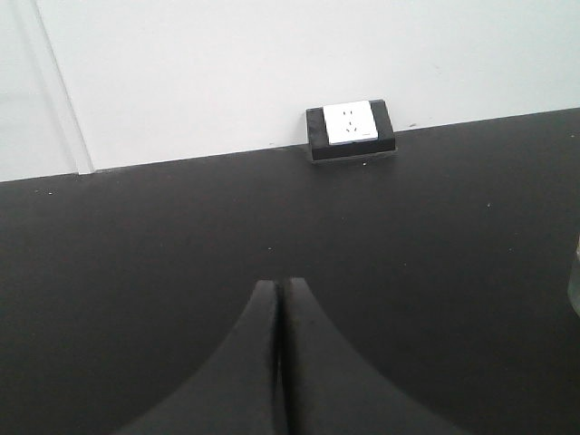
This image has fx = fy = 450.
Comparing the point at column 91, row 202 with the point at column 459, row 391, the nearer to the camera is the point at column 459, row 391.
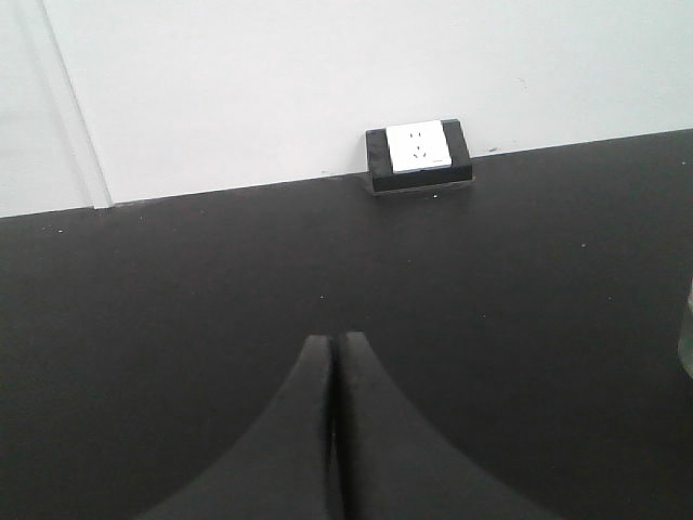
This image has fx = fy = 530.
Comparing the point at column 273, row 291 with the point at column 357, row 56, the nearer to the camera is the point at column 273, row 291.
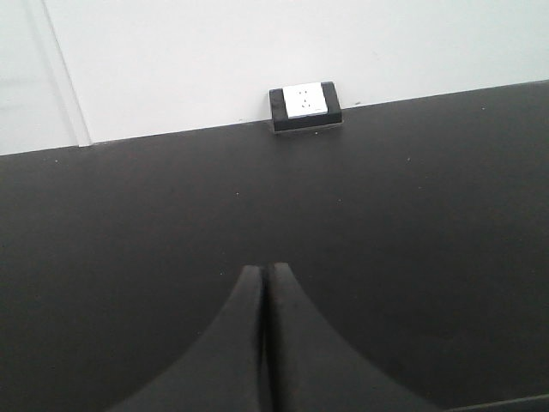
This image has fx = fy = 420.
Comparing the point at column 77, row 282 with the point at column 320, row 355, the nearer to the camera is the point at column 320, row 355.
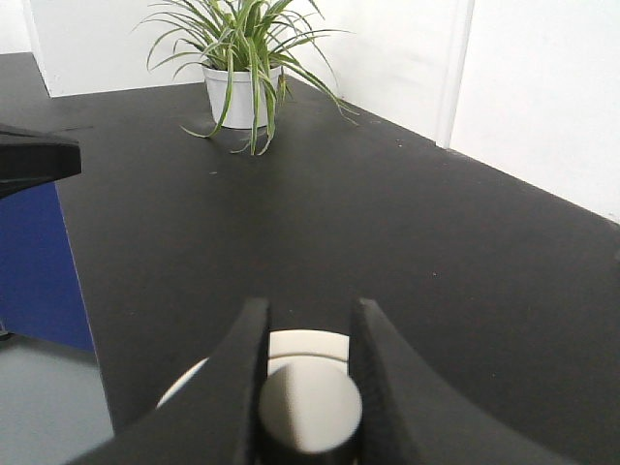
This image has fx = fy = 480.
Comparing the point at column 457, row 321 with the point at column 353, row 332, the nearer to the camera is the point at column 353, row 332.
